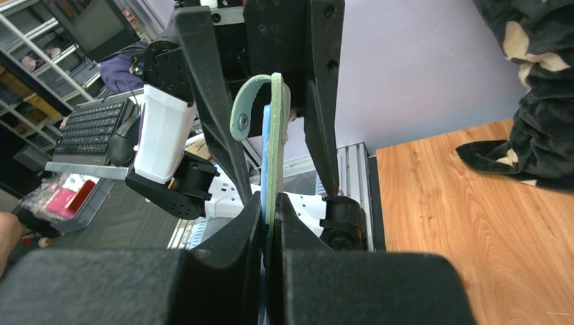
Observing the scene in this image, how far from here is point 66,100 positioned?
12.004ft

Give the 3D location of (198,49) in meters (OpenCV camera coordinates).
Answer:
(-0.049, -0.063, 0.165)

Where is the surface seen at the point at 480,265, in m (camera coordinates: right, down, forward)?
(0.312, 0.167, 0.458)

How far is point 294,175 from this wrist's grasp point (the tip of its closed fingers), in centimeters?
66.0

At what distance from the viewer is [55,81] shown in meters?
3.534

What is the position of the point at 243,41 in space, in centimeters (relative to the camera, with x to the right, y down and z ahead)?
(-2.6, -7.4, 18.2)

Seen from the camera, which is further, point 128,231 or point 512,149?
point 128,231

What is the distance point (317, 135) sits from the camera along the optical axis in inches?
7.46

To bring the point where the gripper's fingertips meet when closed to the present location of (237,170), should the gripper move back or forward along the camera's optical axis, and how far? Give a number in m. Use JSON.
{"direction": "forward", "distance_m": 0.039}

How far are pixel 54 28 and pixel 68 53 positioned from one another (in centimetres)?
32.5

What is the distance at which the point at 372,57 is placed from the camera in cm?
60.1

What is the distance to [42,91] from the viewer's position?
355.4 cm

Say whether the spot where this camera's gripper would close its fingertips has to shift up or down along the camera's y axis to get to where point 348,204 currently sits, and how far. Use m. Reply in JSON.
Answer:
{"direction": "down", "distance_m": 0.054}

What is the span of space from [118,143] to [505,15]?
0.646m

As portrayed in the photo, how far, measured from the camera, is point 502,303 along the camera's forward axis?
16.31 inches

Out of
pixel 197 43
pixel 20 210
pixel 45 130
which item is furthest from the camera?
pixel 45 130

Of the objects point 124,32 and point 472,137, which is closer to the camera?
point 124,32

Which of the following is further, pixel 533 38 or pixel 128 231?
pixel 128 231

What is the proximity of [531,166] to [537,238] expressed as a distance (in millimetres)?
121

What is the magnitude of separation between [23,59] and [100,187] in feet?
5.787

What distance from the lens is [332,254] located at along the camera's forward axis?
3.3 centimetres

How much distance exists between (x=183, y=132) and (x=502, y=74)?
61.2 cm

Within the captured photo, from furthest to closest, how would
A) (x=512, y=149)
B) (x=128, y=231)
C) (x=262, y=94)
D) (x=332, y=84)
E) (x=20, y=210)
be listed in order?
(x=20, y=210) > (x=128, y=231) > (x=512, y=149) > (x=262, y=94) > (x=332, y=84)

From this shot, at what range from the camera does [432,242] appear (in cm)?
51.6

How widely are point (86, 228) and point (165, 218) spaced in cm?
119.9

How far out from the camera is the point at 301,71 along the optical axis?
20.5 cm

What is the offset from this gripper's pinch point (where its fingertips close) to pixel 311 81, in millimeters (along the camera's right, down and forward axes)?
(23, -70, 36)
